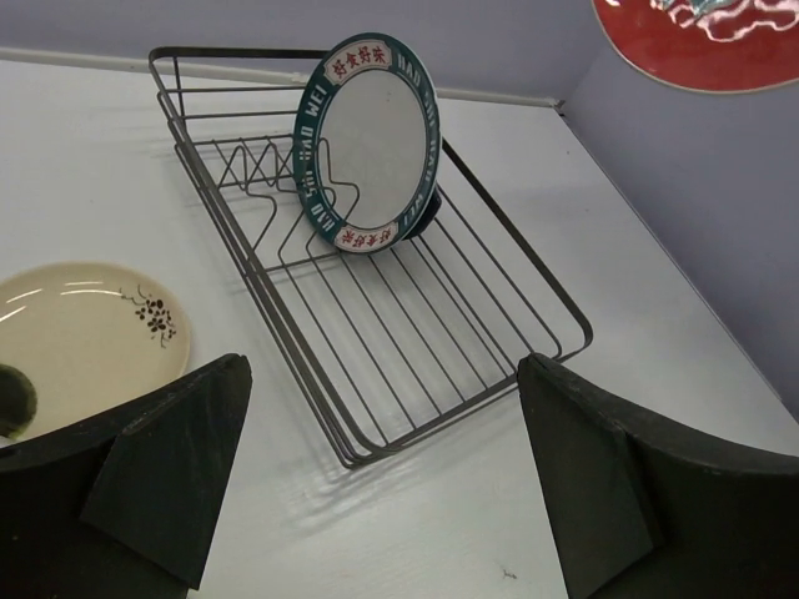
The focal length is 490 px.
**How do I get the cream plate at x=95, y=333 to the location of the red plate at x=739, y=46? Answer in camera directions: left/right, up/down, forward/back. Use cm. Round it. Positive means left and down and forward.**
-47, -20, -4

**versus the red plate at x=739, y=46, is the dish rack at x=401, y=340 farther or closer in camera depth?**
farther

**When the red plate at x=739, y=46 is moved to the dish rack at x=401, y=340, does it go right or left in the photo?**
left

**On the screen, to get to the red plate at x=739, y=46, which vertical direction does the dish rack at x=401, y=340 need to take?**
up

